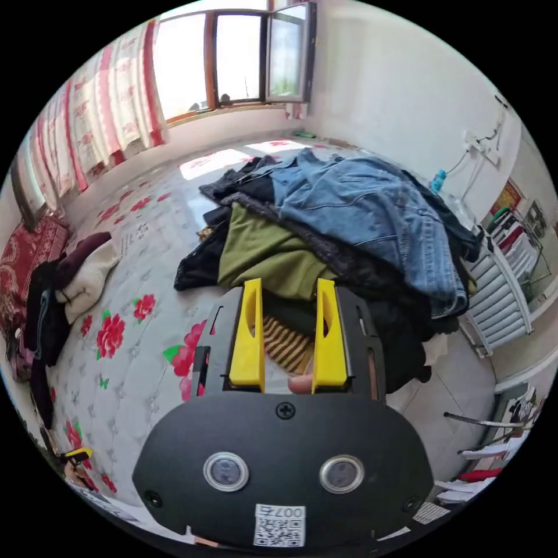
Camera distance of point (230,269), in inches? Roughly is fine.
14 inches
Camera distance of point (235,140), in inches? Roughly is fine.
52 inches
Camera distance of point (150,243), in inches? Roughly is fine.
20 inches
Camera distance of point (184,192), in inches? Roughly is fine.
29 inches
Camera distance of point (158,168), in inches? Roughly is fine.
42 inches
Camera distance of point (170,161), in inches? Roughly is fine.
43 inches
